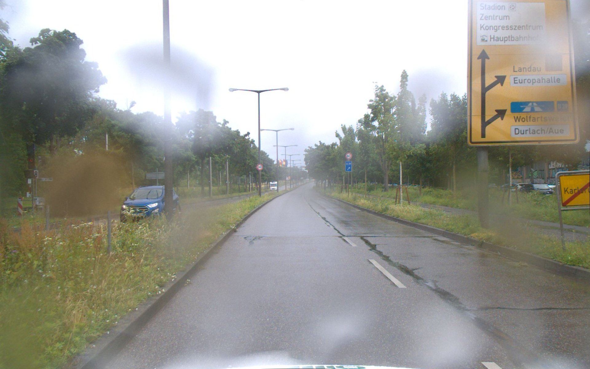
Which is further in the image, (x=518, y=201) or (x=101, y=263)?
(x=518, y=201)

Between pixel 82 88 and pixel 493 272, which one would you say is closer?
pixel 493 272

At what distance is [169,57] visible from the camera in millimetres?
13676

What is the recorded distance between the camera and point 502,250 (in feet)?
38.3

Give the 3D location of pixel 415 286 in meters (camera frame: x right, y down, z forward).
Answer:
(1.78, 1.53, 7.63)

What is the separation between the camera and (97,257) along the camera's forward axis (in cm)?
571

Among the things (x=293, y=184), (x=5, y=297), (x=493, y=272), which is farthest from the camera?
(x=293, y=184)

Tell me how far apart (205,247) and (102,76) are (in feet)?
72.4

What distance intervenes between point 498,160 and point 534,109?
5.34 m

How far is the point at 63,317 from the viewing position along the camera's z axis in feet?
14.9

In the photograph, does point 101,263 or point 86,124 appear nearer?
point 101,263

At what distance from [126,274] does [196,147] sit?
180ft

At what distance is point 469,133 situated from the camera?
14.8m

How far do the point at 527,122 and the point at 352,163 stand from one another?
32.0m

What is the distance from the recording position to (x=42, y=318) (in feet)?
14.7

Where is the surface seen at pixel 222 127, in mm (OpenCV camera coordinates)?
(-9704, -6391, 61793)

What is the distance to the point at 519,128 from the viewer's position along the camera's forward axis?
14.4 metres

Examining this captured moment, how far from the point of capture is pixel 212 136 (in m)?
58.0

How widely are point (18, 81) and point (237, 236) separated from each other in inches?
590

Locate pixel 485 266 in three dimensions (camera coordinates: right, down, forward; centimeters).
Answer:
(360, 157, 961)

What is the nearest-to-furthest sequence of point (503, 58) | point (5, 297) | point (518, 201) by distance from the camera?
1. point (5, 297)
2. point (518, 201)
3. point (503, 58)

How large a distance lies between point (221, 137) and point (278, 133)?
14432mm

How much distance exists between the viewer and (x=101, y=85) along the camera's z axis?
28.2m
